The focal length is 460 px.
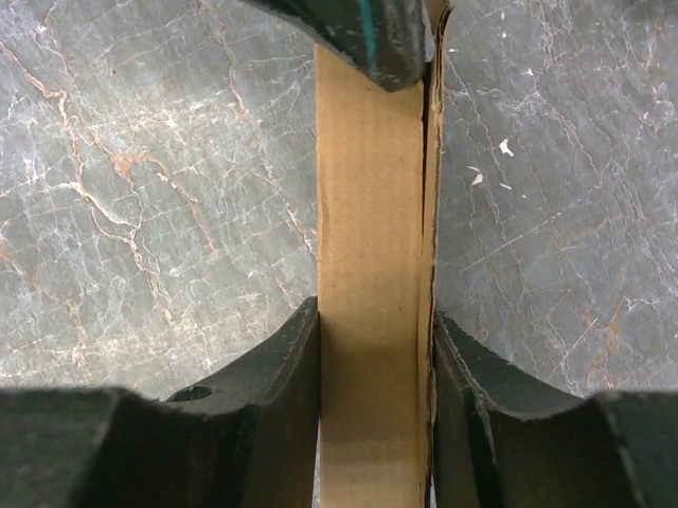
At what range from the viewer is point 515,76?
259mm

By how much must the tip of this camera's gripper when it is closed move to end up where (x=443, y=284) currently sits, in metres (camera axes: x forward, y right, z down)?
(0.119, 0.051, 0.001)

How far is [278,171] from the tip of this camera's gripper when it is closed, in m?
0.136

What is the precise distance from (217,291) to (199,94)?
0.357 feet

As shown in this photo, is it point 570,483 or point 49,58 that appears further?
point 49,58

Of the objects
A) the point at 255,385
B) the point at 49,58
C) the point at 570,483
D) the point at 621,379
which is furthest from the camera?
the point at 621,379

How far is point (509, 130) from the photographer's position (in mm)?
262

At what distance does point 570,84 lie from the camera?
0.261 m

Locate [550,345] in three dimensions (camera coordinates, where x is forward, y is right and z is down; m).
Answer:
(0.274, 0.132, 0.057)

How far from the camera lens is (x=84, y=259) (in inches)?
10.31

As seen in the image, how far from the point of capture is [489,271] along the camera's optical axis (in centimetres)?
26.9

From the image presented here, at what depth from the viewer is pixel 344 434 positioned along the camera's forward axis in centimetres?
13.5

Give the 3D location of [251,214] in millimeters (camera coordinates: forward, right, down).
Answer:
(262, -48, -22)

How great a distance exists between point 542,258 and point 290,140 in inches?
6.50

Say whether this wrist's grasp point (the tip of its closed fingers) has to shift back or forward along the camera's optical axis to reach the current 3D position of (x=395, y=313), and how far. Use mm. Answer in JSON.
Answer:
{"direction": "back", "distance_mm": 19}

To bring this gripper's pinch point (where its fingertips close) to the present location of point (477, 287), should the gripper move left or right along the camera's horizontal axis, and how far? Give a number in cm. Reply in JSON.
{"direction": "right", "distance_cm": 7.2}

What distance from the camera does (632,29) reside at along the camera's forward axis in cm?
25.9

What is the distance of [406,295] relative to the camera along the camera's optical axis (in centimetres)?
12.9

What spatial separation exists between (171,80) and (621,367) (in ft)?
1.044

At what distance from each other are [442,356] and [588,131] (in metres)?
0.229

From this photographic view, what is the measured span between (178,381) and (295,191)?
128 millimetres

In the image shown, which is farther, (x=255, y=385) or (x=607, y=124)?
(x=607, y=124)

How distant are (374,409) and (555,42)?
0.241 meters

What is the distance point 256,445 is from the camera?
2.53 inches

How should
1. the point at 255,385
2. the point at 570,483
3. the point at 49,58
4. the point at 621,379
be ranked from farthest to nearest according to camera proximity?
the point at 621,379 > the point at 49,58 > the point at 255,385 > the point at 570,483

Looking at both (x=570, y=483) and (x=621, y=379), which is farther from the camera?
(x=621, y=379)

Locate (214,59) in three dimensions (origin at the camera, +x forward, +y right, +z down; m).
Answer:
(0.255, -0.067, -0.106)
